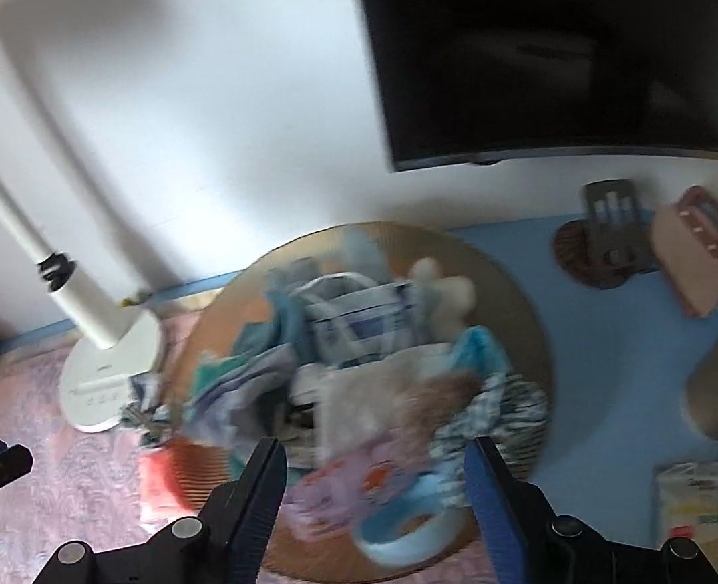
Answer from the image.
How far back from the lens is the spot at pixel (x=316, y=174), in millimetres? That's 369 millimetres.
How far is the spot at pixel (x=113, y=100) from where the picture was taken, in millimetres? Around 281 millimetres.
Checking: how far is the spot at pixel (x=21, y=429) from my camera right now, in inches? Approximately 14.5 inches.
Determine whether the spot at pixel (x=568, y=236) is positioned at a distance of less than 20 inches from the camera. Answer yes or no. Yes
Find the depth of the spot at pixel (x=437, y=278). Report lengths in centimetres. Its depth is about 30.0 centimetres.
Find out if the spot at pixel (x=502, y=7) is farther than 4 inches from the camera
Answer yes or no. Yes
